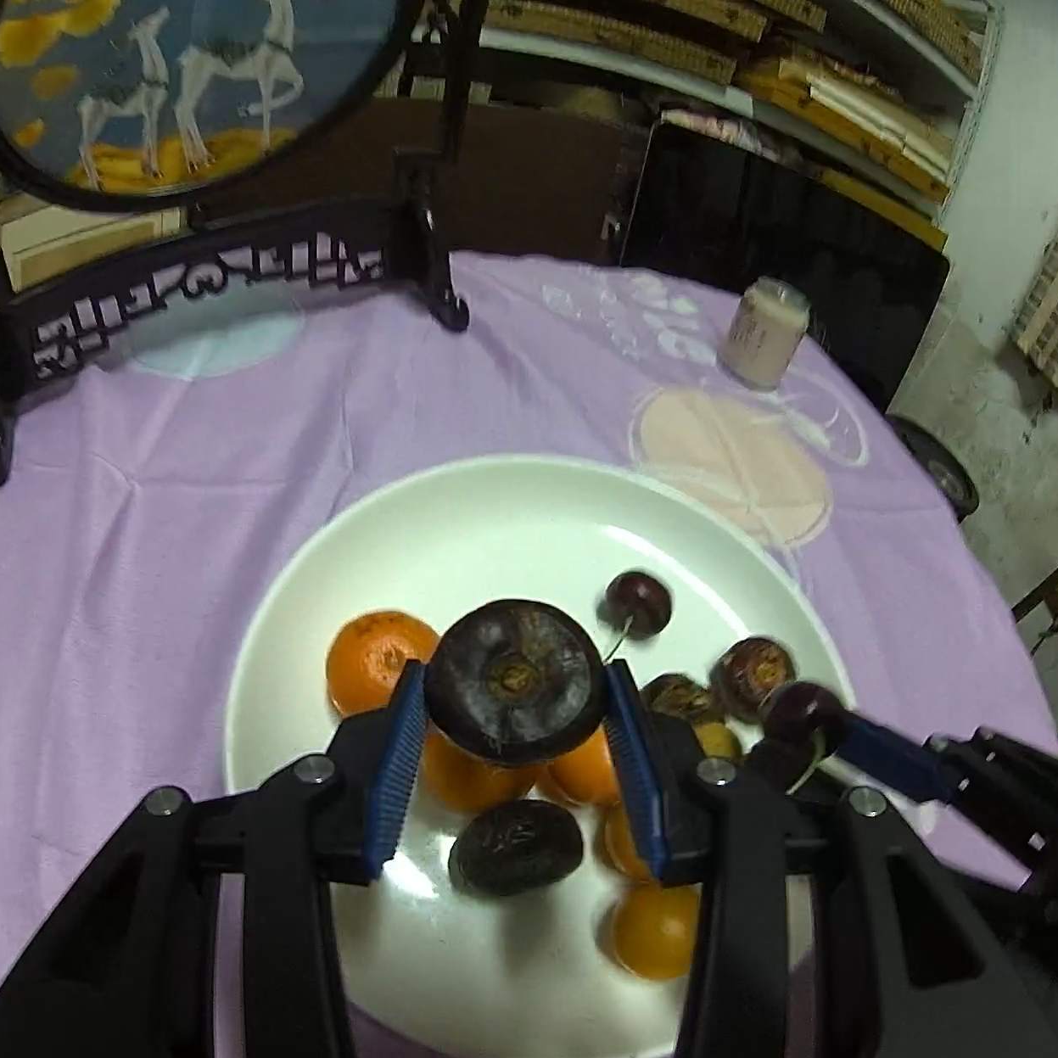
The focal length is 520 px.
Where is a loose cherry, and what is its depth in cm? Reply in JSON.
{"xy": [637, 599], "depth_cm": 21.5}
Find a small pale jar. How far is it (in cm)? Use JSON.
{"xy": [764, 333], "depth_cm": 38.3}
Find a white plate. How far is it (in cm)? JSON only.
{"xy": [429, 527], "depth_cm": 22.9}
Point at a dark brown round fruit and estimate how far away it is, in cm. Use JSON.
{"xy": [514, 688], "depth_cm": 10.9}
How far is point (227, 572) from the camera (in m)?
0.220
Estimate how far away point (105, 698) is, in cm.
16.3
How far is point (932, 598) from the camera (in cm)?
28.6
